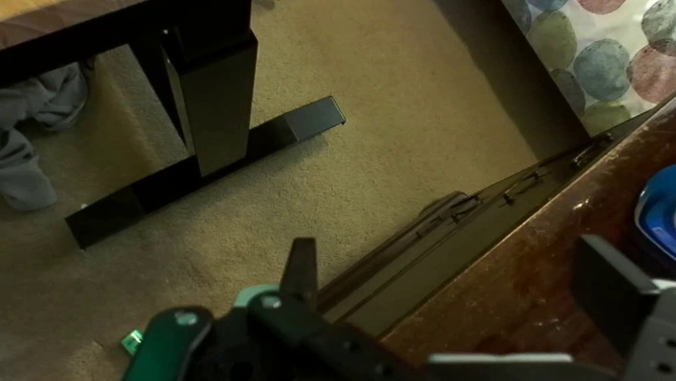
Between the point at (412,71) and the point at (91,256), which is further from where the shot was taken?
The point at (412,71).
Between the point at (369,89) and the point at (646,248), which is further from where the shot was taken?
The point at (369,89).
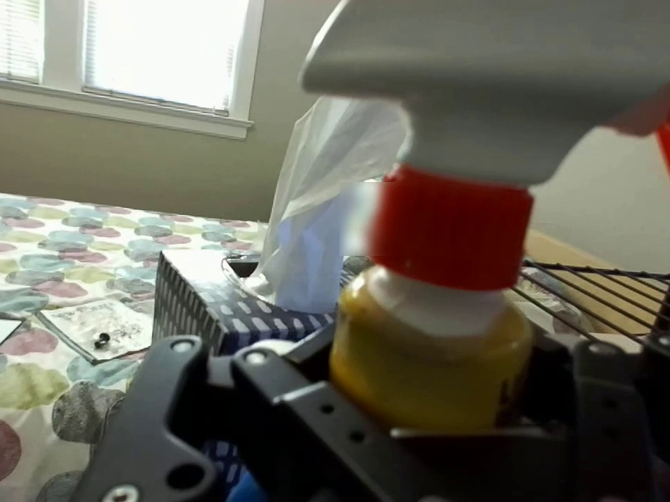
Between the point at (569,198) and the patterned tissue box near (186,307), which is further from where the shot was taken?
The point at (569,198).
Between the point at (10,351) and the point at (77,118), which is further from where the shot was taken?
The point at (77,118).
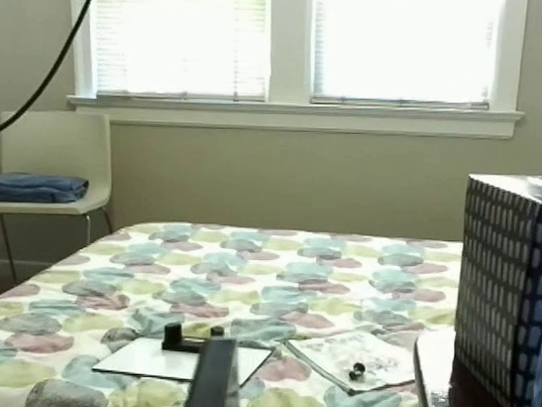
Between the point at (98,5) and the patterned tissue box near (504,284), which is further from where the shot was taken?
The point at (98,5).
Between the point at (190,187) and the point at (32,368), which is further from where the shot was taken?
The point at (190,187).
